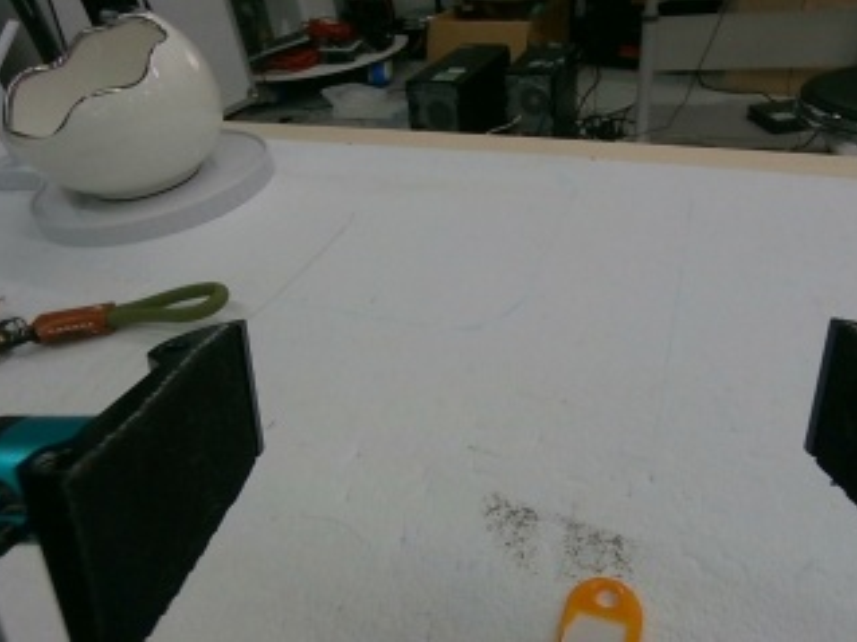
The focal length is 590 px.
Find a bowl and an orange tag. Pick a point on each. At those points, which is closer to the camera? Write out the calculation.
Bowl: at (108, 111), depth ≈ 34.0 cm
Orange tag: at (600, 613), depth ≈ 16.6 cm
Comparison: 16.6 < 34.0
Closer to the camera: orange tag
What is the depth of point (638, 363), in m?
0.246
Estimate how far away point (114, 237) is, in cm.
37.4
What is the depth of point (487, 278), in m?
0.306
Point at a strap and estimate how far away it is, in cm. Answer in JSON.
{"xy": [103, 321], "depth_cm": 29.1}
